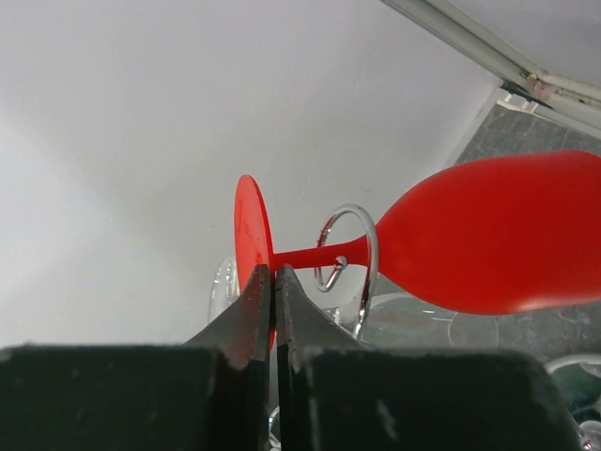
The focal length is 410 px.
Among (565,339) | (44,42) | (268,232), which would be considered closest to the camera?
(268,232)

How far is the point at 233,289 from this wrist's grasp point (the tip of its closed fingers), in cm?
46.8

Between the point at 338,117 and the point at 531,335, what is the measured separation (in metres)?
0.320

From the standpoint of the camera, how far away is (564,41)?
0.367m

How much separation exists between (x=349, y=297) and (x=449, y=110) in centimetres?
31.5

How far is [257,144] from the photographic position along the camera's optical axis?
0.487 m

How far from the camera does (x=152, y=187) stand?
1.555 feet

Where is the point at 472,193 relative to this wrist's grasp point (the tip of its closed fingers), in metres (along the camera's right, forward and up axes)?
(0.082, 0.025, 0.031)

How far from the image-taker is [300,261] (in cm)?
16.2

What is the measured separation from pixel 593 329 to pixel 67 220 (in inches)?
22.05

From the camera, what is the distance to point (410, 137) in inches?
21.69

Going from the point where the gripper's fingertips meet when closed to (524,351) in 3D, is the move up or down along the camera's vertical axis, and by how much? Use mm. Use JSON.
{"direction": "down", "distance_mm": 114}

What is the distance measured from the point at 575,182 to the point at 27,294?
1.896 feet

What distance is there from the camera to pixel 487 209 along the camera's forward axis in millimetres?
169

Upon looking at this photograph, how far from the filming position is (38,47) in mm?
363

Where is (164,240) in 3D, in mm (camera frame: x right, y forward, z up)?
(-177, 520, -19)

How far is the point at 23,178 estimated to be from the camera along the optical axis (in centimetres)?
42.0

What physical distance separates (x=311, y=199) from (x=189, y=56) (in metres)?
0.239

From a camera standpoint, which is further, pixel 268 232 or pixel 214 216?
pixel 214 216

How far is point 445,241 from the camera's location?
16.8 cm

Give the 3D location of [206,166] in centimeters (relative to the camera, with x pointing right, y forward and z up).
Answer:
(-11.4, 48.2, 7.0)

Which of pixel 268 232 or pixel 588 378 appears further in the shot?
pixel 588 378

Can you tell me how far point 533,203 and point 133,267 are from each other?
483mm

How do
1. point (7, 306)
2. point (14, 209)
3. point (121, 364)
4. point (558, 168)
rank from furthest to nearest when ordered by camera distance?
point (7, 306) > point (14, 209) > point (558, 168) > point (121, 364)

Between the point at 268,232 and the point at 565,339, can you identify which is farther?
the point at 565,339

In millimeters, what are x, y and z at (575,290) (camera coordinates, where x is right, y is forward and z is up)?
(112, 171, -27)

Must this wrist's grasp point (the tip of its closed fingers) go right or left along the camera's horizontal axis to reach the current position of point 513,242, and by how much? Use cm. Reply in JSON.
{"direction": "right", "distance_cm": 9.3}
